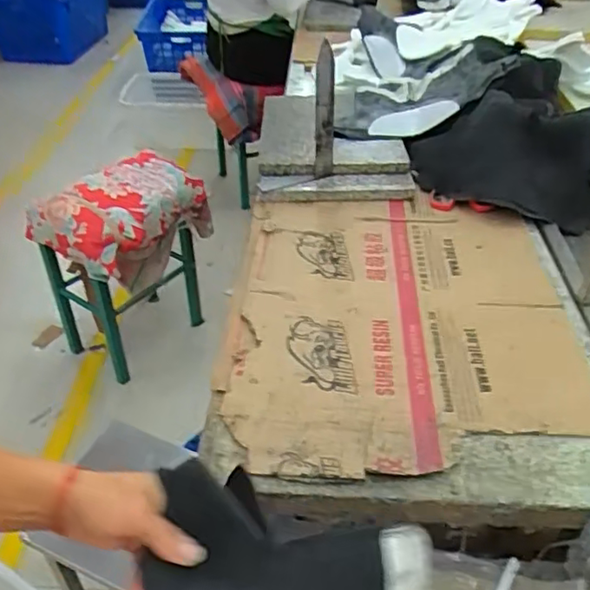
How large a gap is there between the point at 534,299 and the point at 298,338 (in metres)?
0.359

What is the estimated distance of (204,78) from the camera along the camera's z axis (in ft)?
7.227

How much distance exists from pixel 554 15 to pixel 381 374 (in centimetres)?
160.2

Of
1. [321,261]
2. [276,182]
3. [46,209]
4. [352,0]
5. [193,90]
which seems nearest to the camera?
[321,261]

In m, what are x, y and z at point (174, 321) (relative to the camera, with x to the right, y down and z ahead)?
(-0.369, 0.081, 1.851)

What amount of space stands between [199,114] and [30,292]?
0.972 m

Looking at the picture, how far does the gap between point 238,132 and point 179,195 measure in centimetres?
58.1

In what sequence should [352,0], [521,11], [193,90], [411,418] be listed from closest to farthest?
[411,418] → [521,11] → [352,0] → [193,90]

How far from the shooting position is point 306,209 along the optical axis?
112.0cm

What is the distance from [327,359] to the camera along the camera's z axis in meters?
0.801

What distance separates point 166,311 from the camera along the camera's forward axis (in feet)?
6.092

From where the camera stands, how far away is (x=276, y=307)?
882mm

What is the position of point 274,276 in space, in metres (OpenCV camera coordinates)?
(-0.032, -0.029, 0.940)

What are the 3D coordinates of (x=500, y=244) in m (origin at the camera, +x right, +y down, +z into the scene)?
(0.347, -0.086, 1.020)

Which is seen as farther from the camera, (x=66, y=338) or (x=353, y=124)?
(x=66, y=338)

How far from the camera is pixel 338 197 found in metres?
1.130

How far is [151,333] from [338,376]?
1.093m

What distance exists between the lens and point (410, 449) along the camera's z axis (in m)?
0.688

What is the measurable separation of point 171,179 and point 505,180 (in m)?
0.859

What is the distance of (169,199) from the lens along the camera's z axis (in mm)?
1547

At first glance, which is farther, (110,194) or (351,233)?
(110,194)

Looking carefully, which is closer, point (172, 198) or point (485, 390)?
point (485, 390)

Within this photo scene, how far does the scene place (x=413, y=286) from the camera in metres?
0.924
